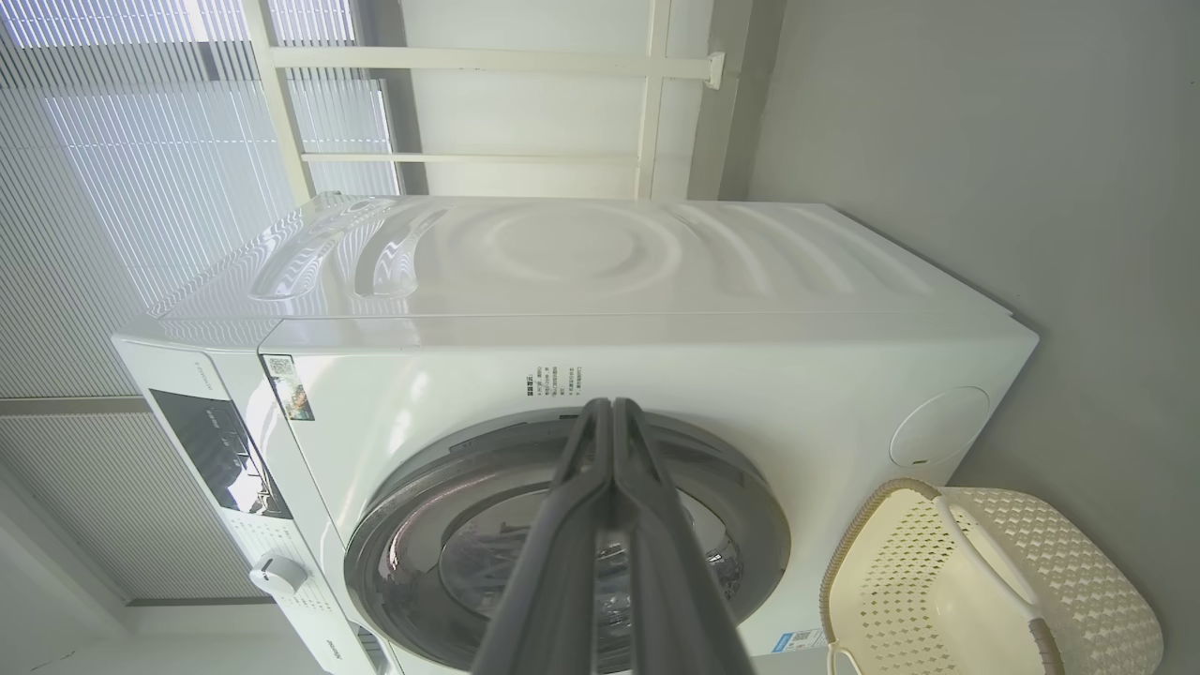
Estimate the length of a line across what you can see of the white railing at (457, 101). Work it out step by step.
Real span: about 90.3 cm
Edge pixels: (266, 101), (661, 101)
Span in pixels = 661 - 266 = 395 px
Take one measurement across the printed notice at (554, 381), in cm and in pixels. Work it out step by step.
Real span: about 4.9 cm
Edge pixels: (525, 381), (582, 381)
Span in pixels = 582 - 525 = 57 px
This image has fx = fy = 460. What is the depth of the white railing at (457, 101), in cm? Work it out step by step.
Distance from the camera = focal length * real span / span in pixels = 460 * 90.3 / 395 = 105.2 cm
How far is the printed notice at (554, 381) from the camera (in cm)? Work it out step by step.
Distance from the camera = focal length * real span / span in pixels = 460 * 4.9 / 57 = 39.5 cm
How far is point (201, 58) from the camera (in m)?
1.06
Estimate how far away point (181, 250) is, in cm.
128.9
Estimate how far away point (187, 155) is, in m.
1.16
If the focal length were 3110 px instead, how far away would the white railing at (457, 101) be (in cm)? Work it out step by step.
Distance from the camera = focal length * real span / span in pixels = 3110 * 90.3 / 395 = 711.0 cm
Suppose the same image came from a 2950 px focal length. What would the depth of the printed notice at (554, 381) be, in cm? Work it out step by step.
Distance from the camera = focal length * real span / span in pixels = 2950 * 4.9 / 57 = 253.6 cm
